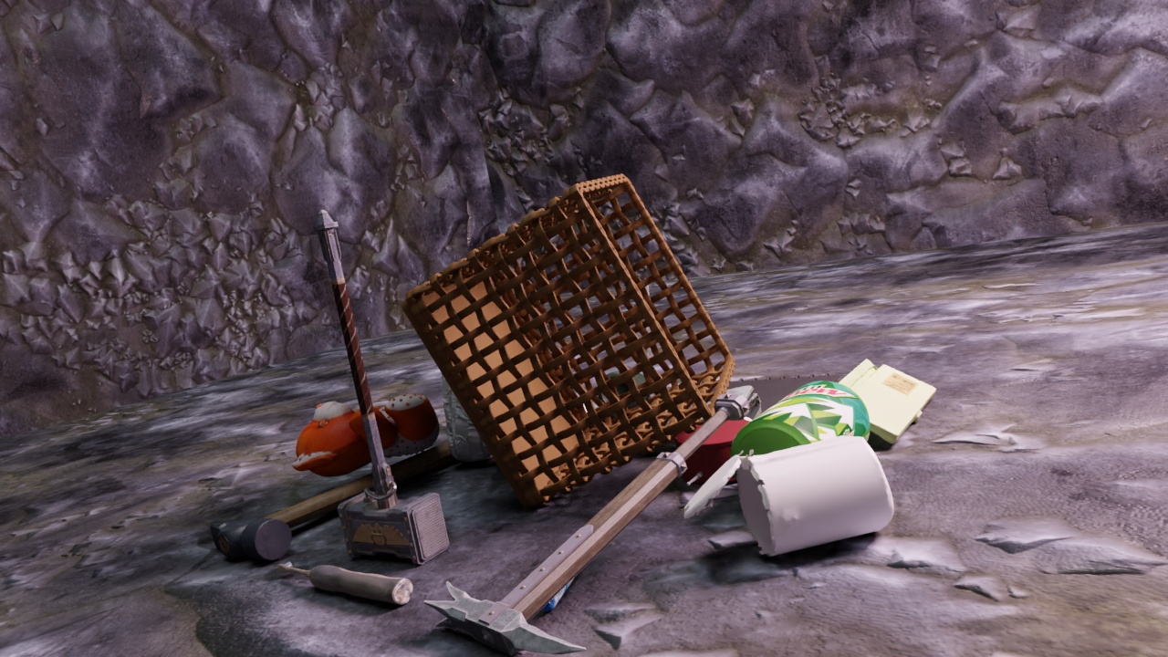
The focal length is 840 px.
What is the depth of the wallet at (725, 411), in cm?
96.2
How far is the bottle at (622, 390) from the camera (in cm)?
118.3
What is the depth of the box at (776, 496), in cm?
63.5
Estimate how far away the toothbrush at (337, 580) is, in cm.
72.2
